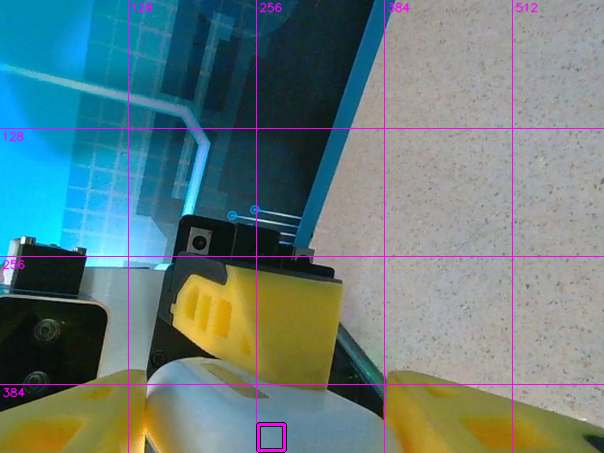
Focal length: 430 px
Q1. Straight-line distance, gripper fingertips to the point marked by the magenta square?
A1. roughly 0.8 inches

